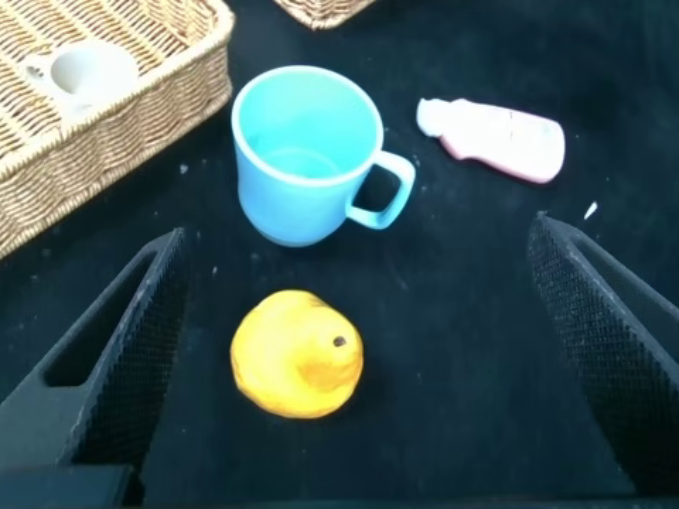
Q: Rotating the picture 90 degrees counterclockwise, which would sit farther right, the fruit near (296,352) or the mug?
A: the fruit
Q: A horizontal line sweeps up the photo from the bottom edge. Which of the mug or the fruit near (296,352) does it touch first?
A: the fruit
